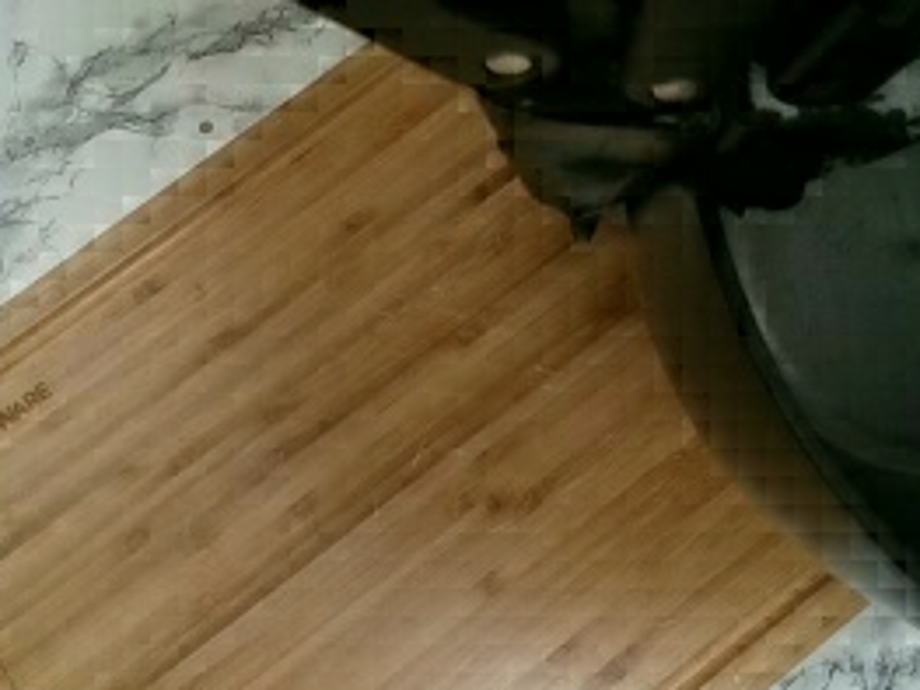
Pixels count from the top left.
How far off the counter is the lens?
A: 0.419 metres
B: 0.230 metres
A
